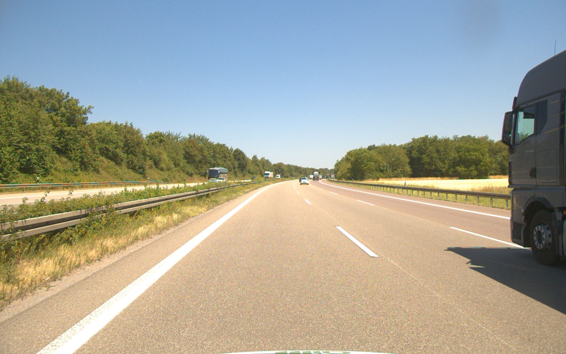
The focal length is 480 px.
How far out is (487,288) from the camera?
21.9 ft

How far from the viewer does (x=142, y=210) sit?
15.3 m

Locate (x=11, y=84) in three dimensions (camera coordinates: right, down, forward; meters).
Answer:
(-35.85, -11.14, 61.84)

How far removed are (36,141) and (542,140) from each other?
189 ft

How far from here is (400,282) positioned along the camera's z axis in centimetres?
699

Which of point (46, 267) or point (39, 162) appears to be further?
point (39, 162)

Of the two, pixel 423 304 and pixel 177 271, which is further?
pixel 177 271

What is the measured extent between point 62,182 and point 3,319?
5824cm

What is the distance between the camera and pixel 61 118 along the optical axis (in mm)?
66215

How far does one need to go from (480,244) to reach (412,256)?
8.83ft

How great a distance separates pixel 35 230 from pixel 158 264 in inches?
93.0

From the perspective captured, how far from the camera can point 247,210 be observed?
21513 millimetres

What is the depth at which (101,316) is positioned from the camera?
203 inches

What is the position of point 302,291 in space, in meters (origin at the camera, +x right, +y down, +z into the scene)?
(0.20, 1.50, 6.37)

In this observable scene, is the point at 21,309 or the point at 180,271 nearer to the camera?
the point at 21,309

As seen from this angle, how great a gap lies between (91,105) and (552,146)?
71.2m

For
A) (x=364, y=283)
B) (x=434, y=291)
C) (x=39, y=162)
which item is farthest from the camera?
(x=39, y=162)

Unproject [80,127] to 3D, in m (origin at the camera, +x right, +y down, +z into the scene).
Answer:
(-29.47, -6.32, 67.77)

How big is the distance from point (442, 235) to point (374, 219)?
4.84m

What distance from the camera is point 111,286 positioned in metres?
6.57

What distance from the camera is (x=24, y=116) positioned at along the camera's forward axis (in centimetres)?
5375

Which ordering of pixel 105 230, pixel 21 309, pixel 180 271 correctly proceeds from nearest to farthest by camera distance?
pixel 21 309 → pixel 180 271 → pixel 105 230

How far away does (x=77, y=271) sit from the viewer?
7.72 meters
